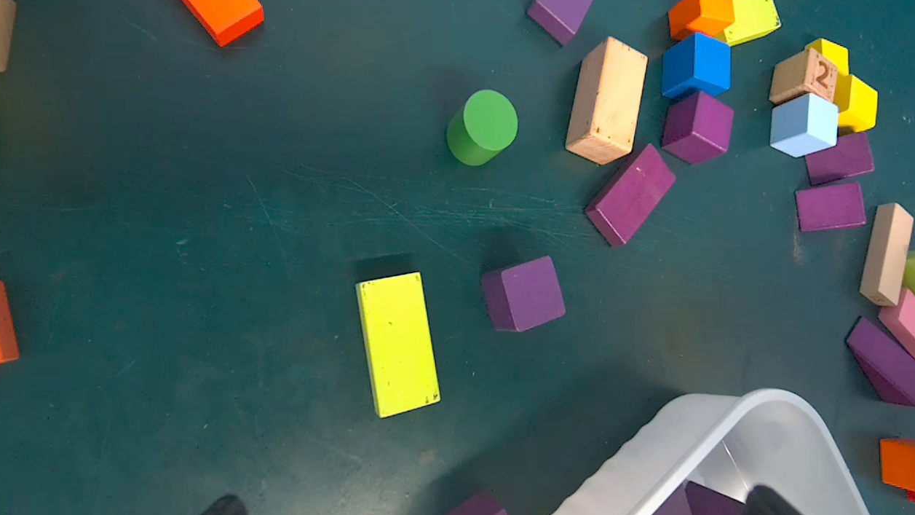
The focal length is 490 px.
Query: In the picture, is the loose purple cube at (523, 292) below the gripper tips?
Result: no
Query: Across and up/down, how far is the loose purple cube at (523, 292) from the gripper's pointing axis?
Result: right: 1.5 centimetres and down: 5.0 centimetres
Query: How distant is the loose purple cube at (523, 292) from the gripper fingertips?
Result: 14.8 centimetres
